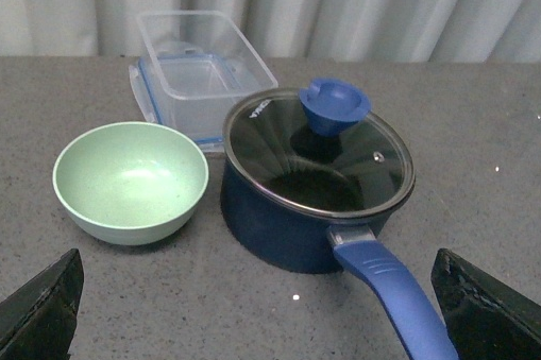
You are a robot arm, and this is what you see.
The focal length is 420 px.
**Question:** Someone wants to drag the dark blue saucepan to the green bowl near 131,180. Do they drag it right or left in the picture?
A: left
B: right
**Answer:** A

**Question:** would the gripper's fingertips end up short of the green bowl near 131,180 after going 50 centimetres forward?
A: No
B: Yes
**Answer:** A

**Question:** gripper goes 10 centimetres forward, fingertips short of the dark blue saucepan?
A: Yes
B: No
**Answer:** A

